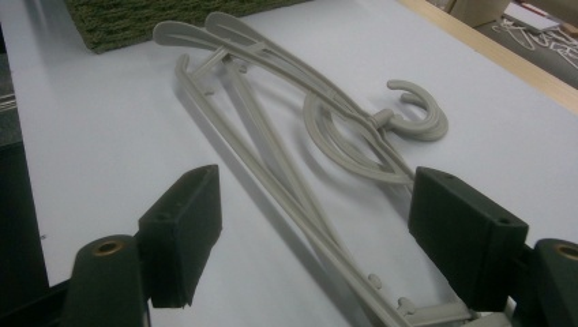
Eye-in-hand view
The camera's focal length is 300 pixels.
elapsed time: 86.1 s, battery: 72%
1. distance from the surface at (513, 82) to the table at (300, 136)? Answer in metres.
0.282
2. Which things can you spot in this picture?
I can see grey plastic hangers, a white tabletop, a piece of green turf-like material and dark gripper fingers.
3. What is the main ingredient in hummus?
Chickpeas
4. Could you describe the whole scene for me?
Some plastic hangers lie together on a pale tabletop, with the dark fingers of a gripper reaching in from the bottom of the view. A textured, grass-like piece sits at the upper left, and some pale objects are visible beyond the table at the upper right.
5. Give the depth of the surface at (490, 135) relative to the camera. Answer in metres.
0.297
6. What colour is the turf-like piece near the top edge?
It is green.
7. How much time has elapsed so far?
The elapsed time is 86.1 s.
